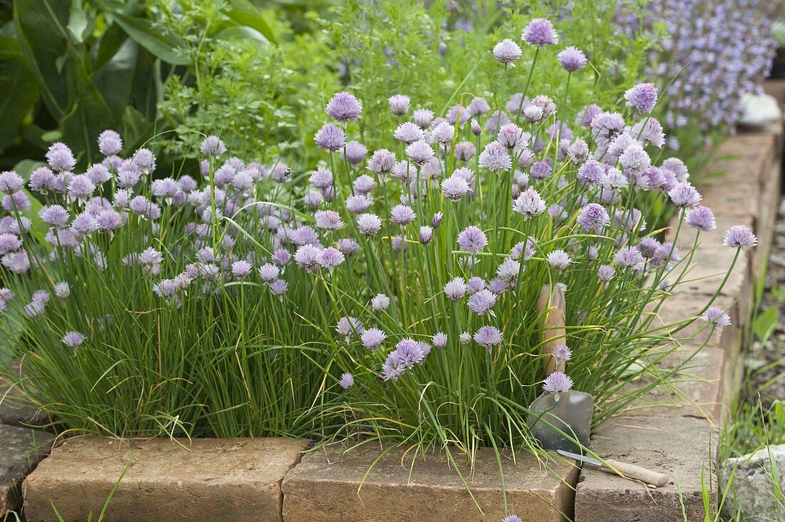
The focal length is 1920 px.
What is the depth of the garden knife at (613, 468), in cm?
163.5
